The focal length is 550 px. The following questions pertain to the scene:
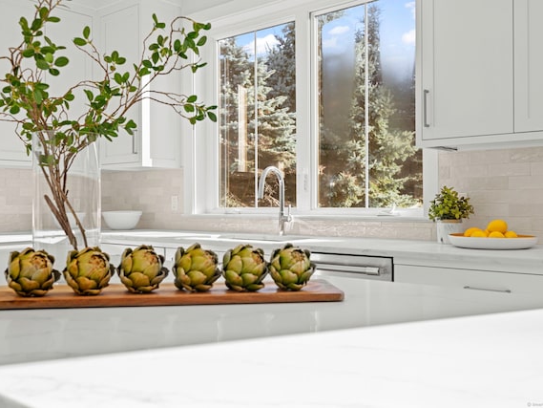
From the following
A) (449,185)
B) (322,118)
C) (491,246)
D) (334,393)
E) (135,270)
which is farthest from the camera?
(322,118)

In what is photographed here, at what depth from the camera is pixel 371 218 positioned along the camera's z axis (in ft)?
10.4

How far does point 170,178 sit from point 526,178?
257 cm

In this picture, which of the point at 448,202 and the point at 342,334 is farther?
the point at 448,202

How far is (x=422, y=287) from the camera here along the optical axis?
3.95 ft

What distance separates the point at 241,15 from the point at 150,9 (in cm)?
68

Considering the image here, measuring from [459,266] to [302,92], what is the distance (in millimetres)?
1783

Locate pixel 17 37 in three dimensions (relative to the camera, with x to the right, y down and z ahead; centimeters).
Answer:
(-183, -120, 396)

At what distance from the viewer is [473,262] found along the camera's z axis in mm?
2150

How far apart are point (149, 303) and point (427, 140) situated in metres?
1.95

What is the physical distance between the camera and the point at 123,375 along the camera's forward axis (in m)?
0.60

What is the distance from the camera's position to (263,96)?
385 centimetres

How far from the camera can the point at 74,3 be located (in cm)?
413

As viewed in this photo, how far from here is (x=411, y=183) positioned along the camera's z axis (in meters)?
3.13

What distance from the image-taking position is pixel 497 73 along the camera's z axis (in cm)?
238

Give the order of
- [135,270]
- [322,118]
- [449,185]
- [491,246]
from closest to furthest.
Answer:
[135,270]
[491,246]
[449,185]
[322,118]

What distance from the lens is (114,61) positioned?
47.4 inches

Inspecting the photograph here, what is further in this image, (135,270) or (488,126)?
(488,126)

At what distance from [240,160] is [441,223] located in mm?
1741

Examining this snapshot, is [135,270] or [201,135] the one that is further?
[201,135]

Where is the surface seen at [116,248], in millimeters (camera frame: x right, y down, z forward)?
(-999, 290, 3554)

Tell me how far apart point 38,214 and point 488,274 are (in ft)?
5.49

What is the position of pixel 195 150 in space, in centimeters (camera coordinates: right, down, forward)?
(-57, -40, 410)
